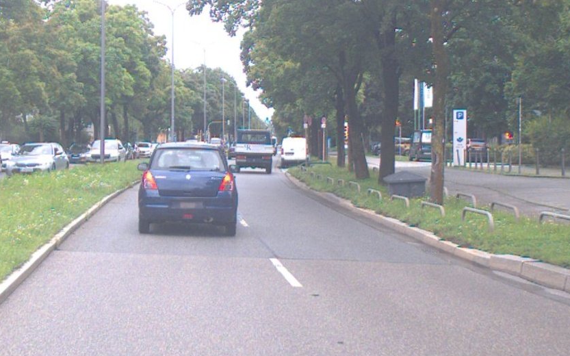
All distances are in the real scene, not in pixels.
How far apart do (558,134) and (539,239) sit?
1570 inches

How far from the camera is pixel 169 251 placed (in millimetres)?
16266

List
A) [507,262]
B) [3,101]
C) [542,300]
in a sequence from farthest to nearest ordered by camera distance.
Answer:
[3,101]
[507,262]
[542,300]

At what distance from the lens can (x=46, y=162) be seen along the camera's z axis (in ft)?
138

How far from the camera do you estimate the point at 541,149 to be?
59.7 m

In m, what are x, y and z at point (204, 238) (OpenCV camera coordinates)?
(-1.32, 0.94, 18.10)

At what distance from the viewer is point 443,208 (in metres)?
23.8

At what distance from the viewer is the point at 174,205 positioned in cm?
1757

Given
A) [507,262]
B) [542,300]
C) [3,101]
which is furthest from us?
[3,101]

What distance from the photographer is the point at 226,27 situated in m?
39.6

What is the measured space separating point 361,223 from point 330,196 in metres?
8.39

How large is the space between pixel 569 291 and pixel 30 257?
630cm

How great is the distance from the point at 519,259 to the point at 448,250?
3.28m

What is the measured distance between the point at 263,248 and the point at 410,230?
16.0ft

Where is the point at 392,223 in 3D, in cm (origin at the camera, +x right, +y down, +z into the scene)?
(219, 88, 2298)

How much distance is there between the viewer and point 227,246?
17.4 m

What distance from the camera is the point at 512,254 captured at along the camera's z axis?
15.8 meters

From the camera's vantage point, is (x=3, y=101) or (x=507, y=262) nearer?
(x=507, y=262)

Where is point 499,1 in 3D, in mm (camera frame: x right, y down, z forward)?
(6052, -4788, 31830)

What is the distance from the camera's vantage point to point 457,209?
78.7ft

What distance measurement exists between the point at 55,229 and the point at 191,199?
232 centimetres

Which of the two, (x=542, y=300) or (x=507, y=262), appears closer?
(x=542, y=300)
